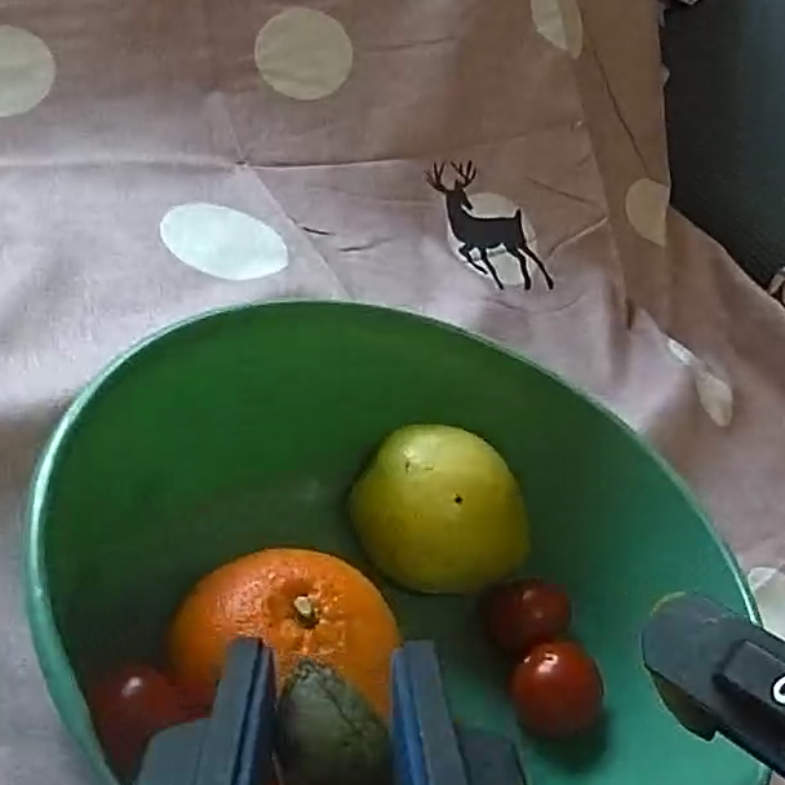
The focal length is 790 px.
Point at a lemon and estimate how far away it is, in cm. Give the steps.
Position in the image: (437, 505)
Opposite edges: (397, 429), (478, 591)
Size in the image = sqrt((478 - 397)**2 + (591 - 429)**2) = 181 px
Real size ~ 5.8 cm
Depth = focal length * real size / size in the image = 790 * 5.8 / 181 = 25.3 cm
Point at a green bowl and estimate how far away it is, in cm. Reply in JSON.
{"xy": [227, 435], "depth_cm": 24.4}
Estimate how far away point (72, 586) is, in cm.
19.1
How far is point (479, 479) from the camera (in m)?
0.24
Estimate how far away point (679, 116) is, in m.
0.59
